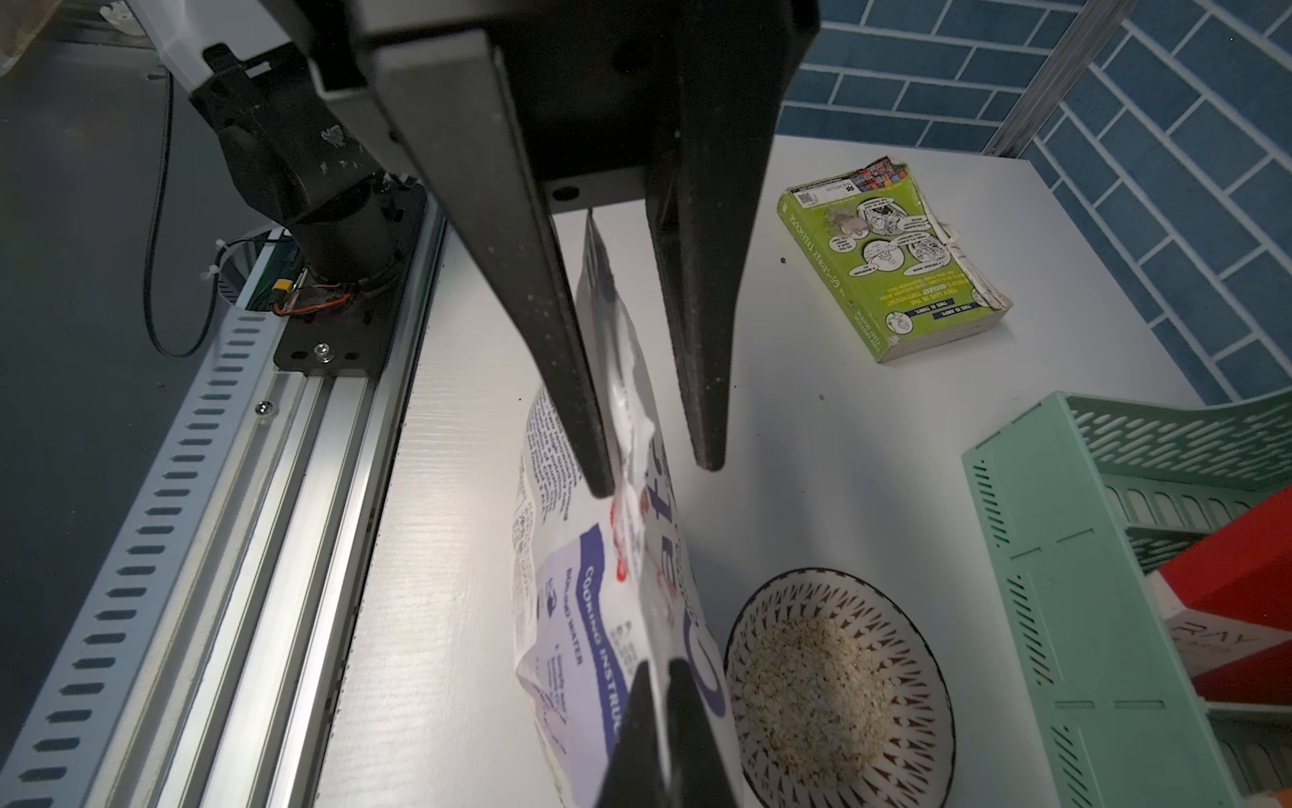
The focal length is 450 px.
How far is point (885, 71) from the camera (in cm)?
57.1
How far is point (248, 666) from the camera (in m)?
0.246
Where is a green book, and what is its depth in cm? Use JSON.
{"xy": [917, 298], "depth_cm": 40.6}
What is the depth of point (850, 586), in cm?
27.0
